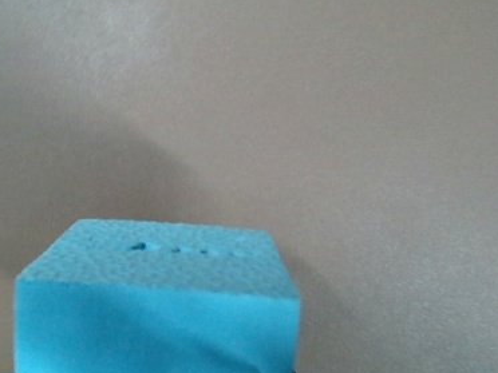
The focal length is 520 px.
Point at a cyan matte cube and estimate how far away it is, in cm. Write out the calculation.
Position in the image: (155, 329)
Opposite edges: (15, 352), (293, 352)
Size in pixels = 293 - 15 = 278 px
Actual size ≈ 5.7 cm
Depth = focal length · actual size / size in pixels = 520 · 5.7 / 278 = 10.7 cm
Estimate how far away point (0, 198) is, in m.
0.217
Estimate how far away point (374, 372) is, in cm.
21.9
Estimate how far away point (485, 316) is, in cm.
21.6
